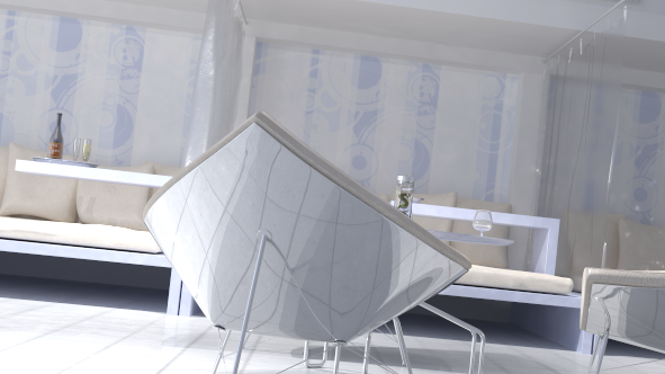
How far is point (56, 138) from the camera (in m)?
6.049
